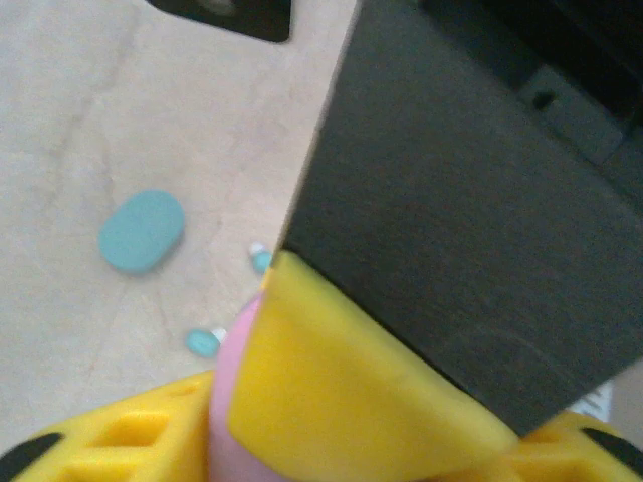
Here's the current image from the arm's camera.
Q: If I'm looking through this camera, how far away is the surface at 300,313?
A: About 0.042 meters
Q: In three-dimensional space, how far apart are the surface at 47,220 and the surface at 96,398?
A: About 0.122 meters
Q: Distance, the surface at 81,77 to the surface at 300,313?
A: About 0.341 meters
